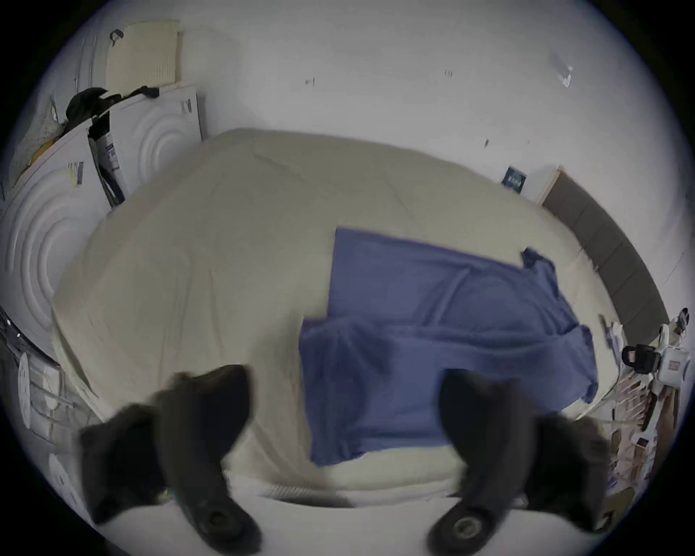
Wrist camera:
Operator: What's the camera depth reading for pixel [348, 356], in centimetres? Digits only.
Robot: 21.8
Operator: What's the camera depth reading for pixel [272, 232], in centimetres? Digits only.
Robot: 32.4
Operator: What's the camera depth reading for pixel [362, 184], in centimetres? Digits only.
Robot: 47.1
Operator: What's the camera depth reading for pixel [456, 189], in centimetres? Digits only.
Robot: 58.5
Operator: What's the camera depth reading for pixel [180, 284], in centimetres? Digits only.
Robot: 23.9
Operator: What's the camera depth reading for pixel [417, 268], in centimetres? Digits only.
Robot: 31.7
